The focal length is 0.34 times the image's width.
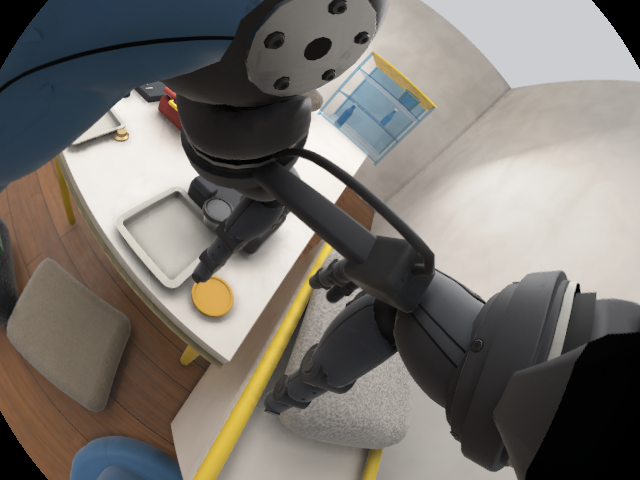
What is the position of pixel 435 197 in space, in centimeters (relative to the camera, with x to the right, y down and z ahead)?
(107.4, -39.5, 181.3)

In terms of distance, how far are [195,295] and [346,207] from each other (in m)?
2.521

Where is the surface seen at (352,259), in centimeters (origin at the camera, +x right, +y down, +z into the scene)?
(1.1, 0.6, 7.1)

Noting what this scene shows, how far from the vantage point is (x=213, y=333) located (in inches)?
11.58

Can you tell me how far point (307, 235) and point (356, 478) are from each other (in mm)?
623

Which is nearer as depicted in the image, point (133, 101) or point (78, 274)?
point (133, 101)

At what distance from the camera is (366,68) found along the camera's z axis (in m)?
2.213

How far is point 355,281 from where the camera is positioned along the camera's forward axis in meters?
0.072

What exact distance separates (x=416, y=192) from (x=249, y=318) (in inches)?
95.76

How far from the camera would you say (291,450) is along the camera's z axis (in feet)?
0.834

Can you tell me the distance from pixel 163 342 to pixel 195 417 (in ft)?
1.756

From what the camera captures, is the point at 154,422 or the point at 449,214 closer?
the point at 154,422

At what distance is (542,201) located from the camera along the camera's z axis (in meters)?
0.667

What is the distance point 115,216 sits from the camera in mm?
269

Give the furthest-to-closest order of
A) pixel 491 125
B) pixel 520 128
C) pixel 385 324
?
pixel 491 125 > pixel 520 128 > pixel 385 324

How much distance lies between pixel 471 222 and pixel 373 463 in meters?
1.327

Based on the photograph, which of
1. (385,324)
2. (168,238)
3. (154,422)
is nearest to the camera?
(385,324)

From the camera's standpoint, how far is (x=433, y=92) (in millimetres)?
2110

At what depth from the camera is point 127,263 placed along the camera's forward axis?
0.253m

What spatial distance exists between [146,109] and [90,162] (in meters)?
0.305

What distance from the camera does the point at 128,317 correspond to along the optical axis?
0.692 meters

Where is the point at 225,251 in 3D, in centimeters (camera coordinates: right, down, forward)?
(-7.6, 0.9, 16.4)

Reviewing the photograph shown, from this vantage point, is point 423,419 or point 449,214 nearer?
point 423,419
